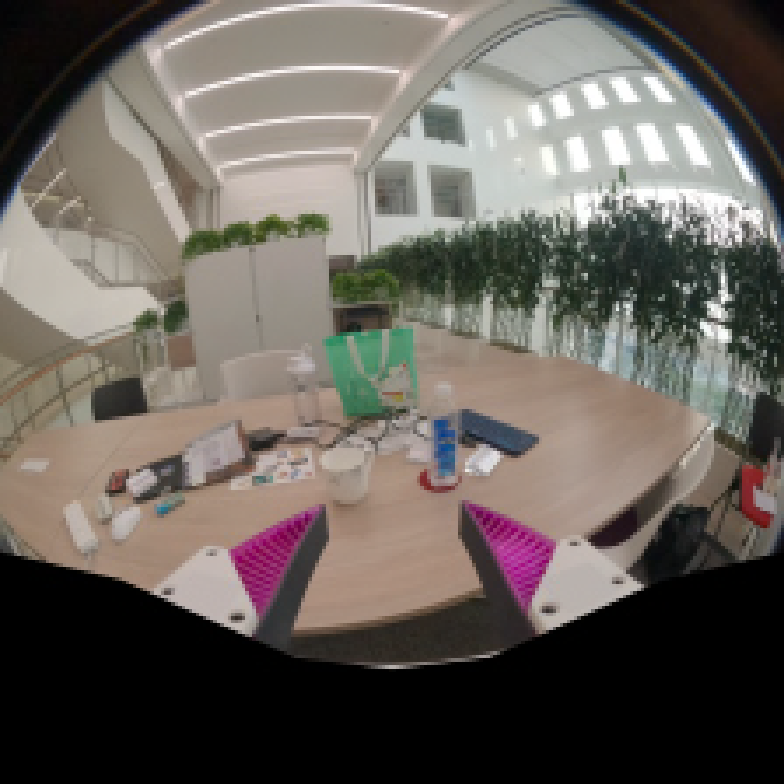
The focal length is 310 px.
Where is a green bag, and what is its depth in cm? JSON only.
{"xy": [372, 372], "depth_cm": 92.6}
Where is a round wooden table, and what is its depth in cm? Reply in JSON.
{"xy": [561, 449], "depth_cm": 69.0}
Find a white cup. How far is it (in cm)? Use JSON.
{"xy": [348, 474], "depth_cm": 53.5}
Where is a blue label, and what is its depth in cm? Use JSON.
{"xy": [442, 449], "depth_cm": 56.4}
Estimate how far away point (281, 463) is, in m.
0.721
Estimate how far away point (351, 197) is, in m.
7.347
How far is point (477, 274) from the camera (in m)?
3.465
